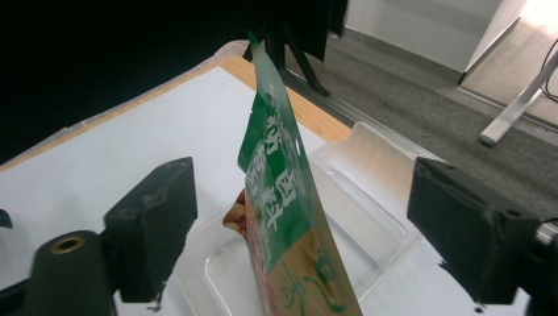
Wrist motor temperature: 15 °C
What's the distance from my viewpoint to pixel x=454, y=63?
150.8 centimetres
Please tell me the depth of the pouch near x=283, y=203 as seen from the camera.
16.5 centimetres
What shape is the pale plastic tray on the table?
Roughly rectangular with rounded corners
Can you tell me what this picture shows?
A green and brown packet with white lettering stands upright in a pale plastic tray on a white table, with black gripper fingers on either side.
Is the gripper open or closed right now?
The gripper is open.
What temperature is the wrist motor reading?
The wrist motor is reading 15 °C.
